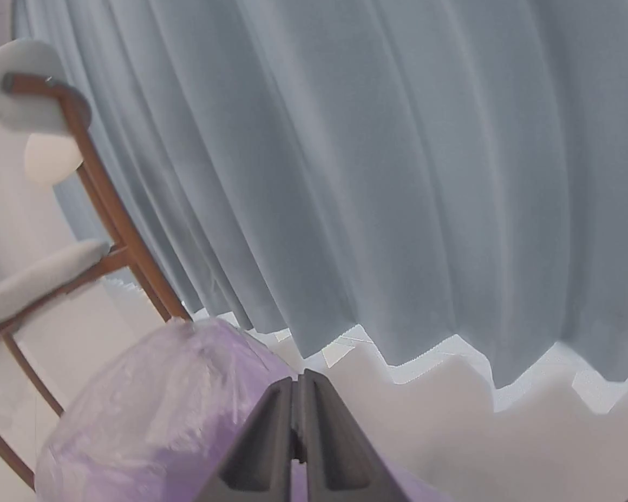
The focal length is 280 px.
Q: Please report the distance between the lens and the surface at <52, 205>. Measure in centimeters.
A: Roughly 191.3 cm.
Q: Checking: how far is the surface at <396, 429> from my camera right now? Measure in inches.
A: Roughly 15.6 in.
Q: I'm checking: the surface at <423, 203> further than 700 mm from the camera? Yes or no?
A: No.
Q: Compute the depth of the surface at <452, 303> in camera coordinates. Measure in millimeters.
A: Roughly 459 mm.
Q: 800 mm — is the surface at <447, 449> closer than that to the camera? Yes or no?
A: Yes.
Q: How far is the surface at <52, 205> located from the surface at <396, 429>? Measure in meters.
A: Roughly 3.006 m.
